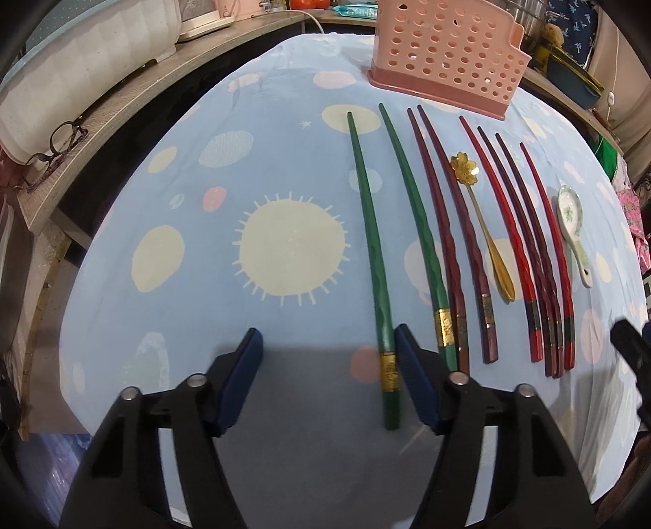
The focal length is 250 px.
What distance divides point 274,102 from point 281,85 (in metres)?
0.042

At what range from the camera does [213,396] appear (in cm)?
6.7

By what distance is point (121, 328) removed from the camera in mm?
119

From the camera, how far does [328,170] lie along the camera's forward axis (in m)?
0.167

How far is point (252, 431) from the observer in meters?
0.100

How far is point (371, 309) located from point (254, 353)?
0.063m

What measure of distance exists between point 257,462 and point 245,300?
0.288 feet

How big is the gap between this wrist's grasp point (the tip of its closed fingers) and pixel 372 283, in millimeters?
35

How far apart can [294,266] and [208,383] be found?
0.264ft

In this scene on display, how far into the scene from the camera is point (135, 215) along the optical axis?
6.14 inches

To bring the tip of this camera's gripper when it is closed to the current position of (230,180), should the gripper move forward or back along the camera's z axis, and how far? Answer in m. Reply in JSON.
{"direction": "forward", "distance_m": 0.034}

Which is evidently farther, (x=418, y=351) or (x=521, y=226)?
(x=521, y=226)

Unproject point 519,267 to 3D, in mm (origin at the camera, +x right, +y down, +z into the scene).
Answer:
(133, 3, 135)

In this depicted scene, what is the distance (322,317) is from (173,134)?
0.237m

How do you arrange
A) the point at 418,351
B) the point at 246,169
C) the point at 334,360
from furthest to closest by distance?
the point at 246,169 > the point at 334,360 > the point at 418,351

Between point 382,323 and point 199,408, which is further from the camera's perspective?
point 382,323

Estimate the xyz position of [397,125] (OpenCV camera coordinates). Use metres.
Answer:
(0.064, -0.124, 0.194)

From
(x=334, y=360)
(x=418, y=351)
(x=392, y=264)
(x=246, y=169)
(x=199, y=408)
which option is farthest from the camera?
(x=246, y=169)

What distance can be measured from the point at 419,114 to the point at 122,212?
11.42 inches

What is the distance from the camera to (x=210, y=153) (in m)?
0.179

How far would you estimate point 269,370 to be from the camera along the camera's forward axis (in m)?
0.114

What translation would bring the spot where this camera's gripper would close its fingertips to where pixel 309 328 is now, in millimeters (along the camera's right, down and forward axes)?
(-8, -3, -7)

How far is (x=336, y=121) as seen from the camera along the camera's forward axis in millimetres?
193

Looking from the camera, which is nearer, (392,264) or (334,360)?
(334,360)

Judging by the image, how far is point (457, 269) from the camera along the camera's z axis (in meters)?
0.135

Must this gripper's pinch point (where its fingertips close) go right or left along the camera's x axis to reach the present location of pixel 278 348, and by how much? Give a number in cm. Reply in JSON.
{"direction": "left", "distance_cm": 2.3}

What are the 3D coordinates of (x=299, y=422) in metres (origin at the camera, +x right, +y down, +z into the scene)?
(-0.013, 0.077, 0.103)
